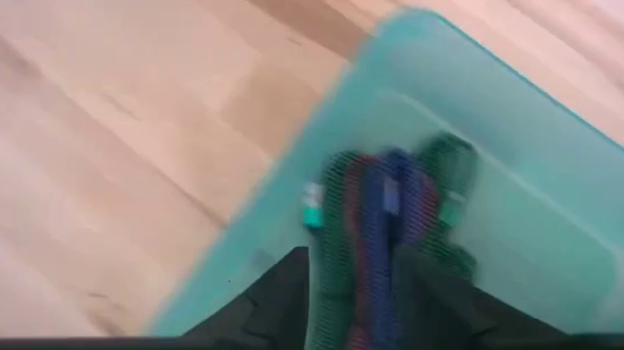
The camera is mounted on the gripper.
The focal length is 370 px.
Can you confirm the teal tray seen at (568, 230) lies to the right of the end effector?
Yes.
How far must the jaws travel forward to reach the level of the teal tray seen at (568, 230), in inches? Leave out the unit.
3.3
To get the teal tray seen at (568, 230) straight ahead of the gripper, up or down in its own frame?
down
